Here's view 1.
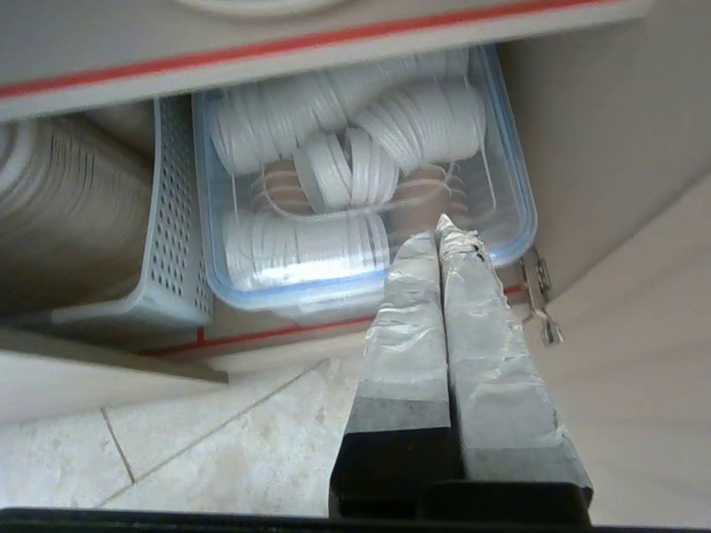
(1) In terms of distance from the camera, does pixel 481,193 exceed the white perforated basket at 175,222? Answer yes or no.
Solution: No.
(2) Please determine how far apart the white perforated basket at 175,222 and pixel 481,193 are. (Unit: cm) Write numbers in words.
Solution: Thirty-four centimetres.
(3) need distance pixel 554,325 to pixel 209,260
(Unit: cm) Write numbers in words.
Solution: Thirty-five centimetres.
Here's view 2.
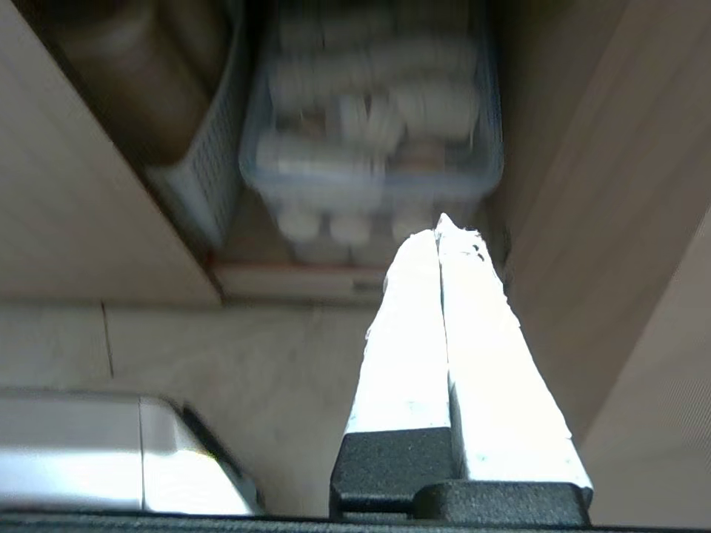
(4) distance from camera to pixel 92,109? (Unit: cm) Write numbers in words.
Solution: Forty-two centimetres.
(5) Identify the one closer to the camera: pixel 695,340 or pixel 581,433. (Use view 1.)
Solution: Pixel 695,340.
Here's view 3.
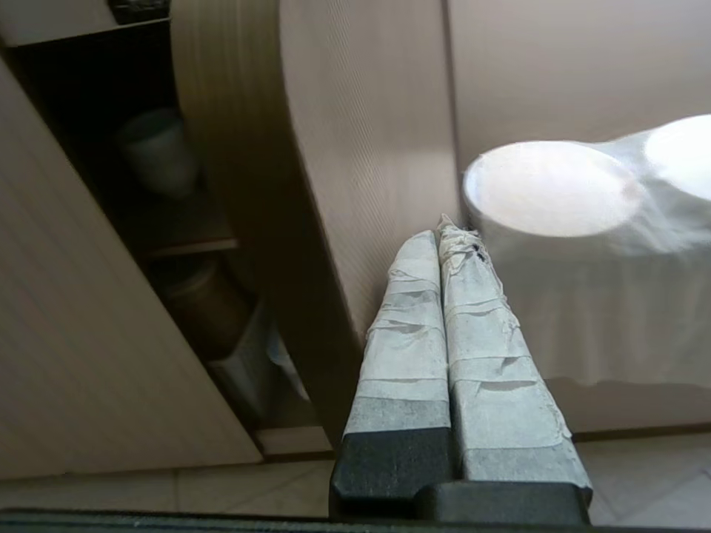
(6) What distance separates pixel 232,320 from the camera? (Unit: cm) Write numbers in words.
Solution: Ninety-two centimetres.
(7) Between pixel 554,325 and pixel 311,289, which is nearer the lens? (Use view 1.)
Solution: Pixel 311,289.
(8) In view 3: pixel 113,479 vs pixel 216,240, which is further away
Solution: Pixel 113,479.
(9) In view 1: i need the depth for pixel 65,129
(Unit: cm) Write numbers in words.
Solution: Forty-four centimetres.
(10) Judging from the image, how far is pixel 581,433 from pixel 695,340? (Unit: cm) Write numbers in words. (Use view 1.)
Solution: Twenty-eight centimetres.
